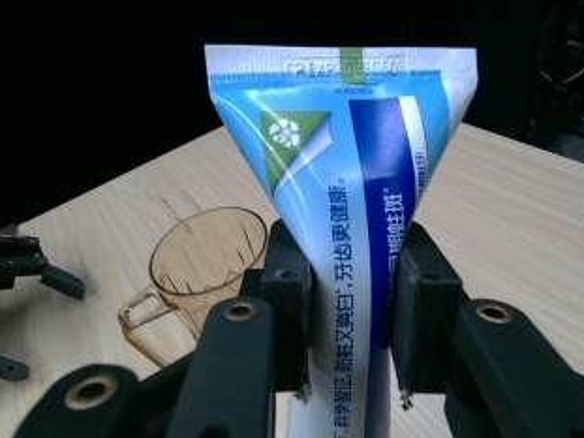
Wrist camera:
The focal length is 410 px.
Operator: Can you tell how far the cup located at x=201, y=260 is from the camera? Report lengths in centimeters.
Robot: 29.4 cm.
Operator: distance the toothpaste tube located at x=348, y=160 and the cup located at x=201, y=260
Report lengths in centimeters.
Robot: 22.9 cm.
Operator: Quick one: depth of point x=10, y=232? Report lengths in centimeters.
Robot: 51.4 cm.
